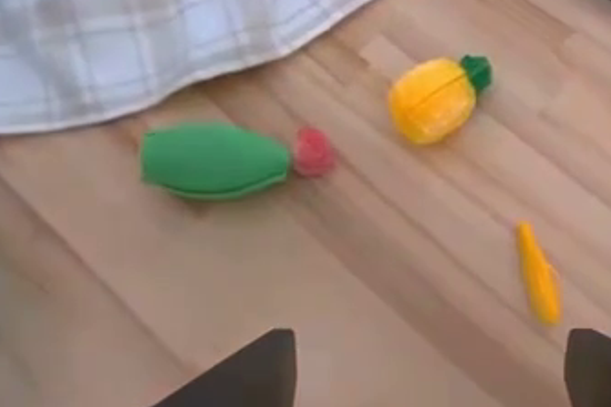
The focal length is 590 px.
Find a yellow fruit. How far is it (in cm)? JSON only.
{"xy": [434, 93], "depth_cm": 36.6}
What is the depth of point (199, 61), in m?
0.408
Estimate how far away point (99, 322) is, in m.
0.373
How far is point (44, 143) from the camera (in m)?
0.409
